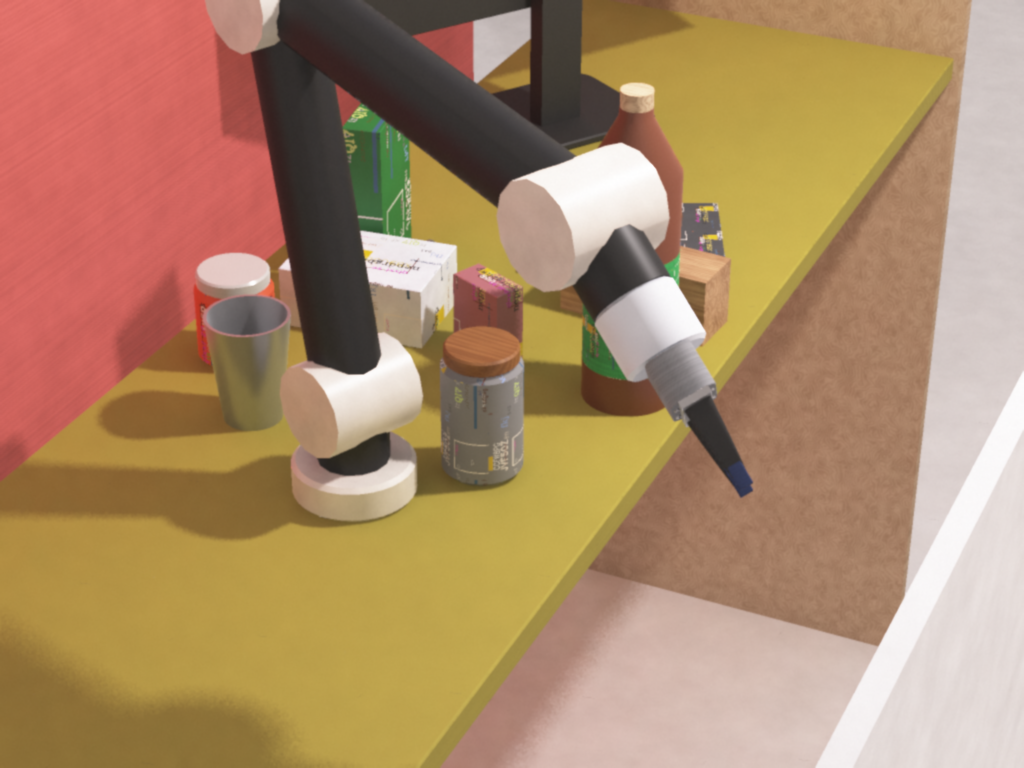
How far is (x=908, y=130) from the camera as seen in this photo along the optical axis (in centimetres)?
270.1

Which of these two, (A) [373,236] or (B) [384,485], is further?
(A) [373,236]

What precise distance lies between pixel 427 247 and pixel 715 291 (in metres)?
0.29

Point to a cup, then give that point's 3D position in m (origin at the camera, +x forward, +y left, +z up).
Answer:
[249, 358], at (2.031, 0.237, 0.023)

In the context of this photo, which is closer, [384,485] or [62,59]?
[384,485]

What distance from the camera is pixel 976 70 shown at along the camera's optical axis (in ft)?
17.05

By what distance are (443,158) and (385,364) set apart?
30.0 centimetres

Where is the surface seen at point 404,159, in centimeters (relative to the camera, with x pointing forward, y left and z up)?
(233.3, 11.1, 23.2)

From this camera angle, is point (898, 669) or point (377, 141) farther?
point (377, 141)

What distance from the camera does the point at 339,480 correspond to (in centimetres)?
194.6

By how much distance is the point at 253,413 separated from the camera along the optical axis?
2.07m

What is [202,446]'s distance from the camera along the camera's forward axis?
2.06 meters

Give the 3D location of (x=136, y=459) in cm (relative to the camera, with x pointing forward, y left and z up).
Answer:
(203.9, 34.0, -6.8)

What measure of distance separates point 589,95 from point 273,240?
42.2 centimetres

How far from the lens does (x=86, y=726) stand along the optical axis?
1716 mm

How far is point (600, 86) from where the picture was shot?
2743 mm

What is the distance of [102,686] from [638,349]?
518 millimetres

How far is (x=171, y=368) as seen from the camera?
2.18 m
